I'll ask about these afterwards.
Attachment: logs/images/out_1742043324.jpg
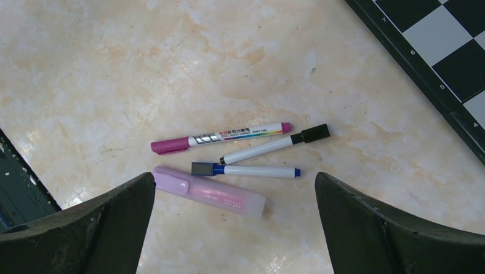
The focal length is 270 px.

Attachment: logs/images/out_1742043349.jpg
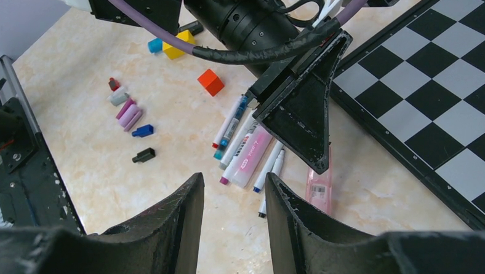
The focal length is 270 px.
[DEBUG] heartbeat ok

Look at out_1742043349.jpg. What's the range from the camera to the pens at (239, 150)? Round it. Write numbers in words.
thirteen inches

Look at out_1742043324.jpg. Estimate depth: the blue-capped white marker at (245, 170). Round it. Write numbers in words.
ten inches

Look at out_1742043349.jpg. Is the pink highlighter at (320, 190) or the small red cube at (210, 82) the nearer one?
the pink highlighter

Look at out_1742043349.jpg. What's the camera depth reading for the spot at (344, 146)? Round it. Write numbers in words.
twelve inches

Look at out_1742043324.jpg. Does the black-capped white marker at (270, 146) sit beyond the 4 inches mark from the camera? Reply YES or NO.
YES

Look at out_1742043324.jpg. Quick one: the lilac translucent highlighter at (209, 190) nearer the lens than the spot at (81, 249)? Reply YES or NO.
NO

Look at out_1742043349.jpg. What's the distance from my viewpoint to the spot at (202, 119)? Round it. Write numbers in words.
fifteen inches

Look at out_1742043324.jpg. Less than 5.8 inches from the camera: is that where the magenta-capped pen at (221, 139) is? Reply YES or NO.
NO

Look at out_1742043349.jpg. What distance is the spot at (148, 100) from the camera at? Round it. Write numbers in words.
eighteen inches

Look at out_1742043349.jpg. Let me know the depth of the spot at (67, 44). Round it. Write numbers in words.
twenty-four inches

